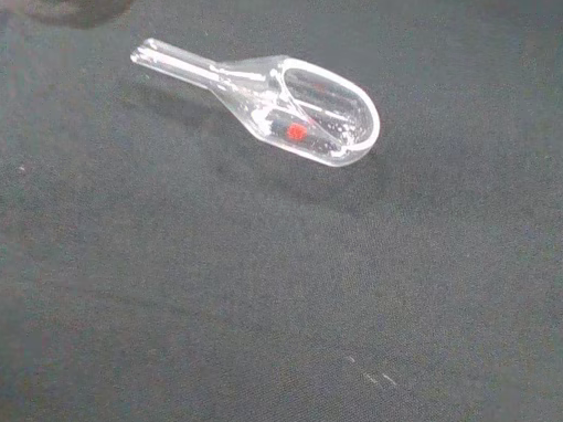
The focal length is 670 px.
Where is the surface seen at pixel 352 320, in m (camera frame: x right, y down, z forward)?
(0.026, 0.041, 0.248)

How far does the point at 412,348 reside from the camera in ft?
0.80

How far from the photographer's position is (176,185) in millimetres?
268

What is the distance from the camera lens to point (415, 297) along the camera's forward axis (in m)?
0.26

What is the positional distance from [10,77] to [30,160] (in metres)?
0.04

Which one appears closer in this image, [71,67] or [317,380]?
[317,380]

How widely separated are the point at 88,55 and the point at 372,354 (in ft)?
0.57

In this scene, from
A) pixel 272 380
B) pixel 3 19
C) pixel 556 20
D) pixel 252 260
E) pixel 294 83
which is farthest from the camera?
pixel 556 20

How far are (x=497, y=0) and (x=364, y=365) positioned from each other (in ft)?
0.73

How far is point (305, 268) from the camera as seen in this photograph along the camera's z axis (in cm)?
25.6

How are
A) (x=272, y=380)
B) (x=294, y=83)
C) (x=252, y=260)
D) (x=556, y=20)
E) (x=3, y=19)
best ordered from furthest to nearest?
(x=556, y=20) → (x=3, y=19) → (x=294, y=83) → (x=252, y=260) → (x=272, y=380)

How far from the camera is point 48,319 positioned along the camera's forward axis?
233 millimetres

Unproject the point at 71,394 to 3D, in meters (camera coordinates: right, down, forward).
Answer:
(-0.067, 0.059, 0.221)

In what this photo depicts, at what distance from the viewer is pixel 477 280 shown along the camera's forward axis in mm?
265

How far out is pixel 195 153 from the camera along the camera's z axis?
0.911ft

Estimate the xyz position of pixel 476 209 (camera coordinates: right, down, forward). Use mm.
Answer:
(83, -1, 283)

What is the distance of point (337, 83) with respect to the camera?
283 mm

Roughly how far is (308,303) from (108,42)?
5.84 inches

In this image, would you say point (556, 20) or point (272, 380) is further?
point (556, 20)

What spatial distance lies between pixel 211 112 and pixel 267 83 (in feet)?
0.10

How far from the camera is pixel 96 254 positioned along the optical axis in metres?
0.25

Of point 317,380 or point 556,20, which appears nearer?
point 317,380

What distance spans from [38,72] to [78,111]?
2.6cm
